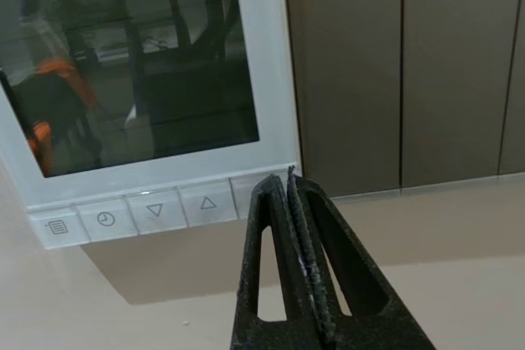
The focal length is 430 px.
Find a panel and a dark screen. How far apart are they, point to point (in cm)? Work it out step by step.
Panel: pixel (453, 74), depth ≈ 10.9 cm
Dark screen: pixel (116, 74), depth ≈ 10.6 cm
Difference across the image ≈ 8.6 cm
Depth difference = 10.9 − 10.6 = 0.3 cm
Distance = √(difference across the image² + depth difference²) = √(8.6² + 0.3²) = 8.6 cm
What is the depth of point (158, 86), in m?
0.108
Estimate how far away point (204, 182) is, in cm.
12.1
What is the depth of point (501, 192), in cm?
14.5
